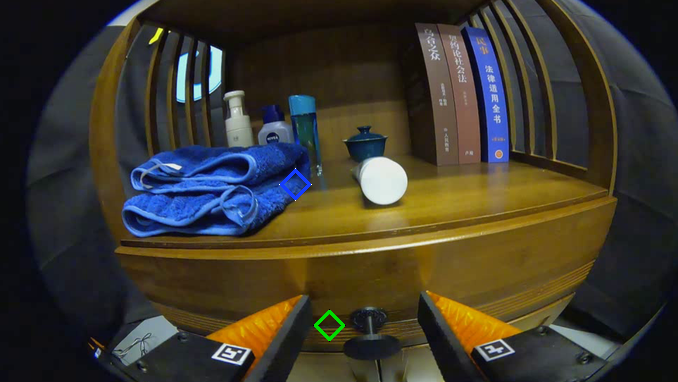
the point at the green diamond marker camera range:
0.144 m
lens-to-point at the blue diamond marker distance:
0.239 m
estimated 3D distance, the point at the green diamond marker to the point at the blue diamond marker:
0.158 m
